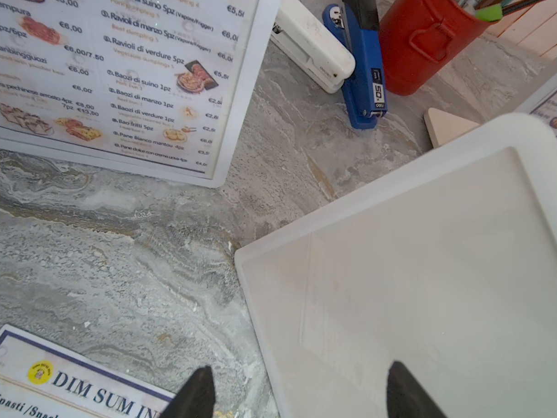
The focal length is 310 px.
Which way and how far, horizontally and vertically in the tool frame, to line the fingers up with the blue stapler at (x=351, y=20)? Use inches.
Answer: 2.2 to the right, 4.0 up
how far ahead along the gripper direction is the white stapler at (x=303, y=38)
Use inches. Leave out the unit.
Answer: 11.1
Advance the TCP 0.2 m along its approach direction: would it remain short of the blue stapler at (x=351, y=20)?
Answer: Yes.
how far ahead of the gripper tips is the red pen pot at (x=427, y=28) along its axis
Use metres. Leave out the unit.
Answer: 0.279
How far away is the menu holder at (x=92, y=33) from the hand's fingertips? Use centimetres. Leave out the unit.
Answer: 17.9
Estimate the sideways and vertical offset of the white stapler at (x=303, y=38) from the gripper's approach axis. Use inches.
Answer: 0.1 to the right, 3.4 up
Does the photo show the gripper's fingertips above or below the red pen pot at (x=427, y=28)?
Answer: Below.
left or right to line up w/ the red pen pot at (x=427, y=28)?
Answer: right
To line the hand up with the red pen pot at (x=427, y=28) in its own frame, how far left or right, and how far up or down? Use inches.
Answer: 5.0 to the right, 3.7 up
